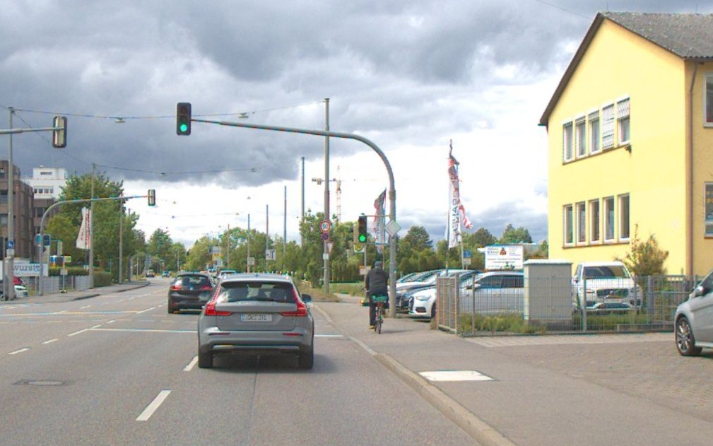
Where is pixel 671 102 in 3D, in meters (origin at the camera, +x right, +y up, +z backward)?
(10.31, 3.74, -38.22)

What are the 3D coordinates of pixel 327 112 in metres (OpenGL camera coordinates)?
(-1.63, 5.79, -63.42)

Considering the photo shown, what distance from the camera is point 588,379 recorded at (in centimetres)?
1584

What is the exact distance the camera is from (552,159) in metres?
50.3

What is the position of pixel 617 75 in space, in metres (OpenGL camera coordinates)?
(9.60, 5.18, -42.95)

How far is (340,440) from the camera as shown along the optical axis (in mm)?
10796

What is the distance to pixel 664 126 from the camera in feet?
127

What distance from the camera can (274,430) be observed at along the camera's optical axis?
451 inches

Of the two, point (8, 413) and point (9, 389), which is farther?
point (9, 389)

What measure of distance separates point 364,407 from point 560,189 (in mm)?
36709

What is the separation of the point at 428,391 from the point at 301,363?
12.4 feet

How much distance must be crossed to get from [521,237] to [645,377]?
40.3m

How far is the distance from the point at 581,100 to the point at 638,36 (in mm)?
6846

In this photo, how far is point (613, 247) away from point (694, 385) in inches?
1153

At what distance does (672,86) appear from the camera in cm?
3822

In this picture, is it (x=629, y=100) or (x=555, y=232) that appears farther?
(x=555, y=232)

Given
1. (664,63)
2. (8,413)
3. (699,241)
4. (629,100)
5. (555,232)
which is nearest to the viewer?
(8,413)

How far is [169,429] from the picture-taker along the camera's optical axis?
11433 mm

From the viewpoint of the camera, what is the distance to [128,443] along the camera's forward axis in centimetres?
1043

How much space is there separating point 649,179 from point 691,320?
72.6 ft

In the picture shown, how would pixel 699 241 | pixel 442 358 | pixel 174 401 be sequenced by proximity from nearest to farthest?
pixel 174 401 < pixel 442 358 < pixel 699 241

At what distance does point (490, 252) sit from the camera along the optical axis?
2642 inches

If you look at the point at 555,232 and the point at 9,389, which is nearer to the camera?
the point at 9,389
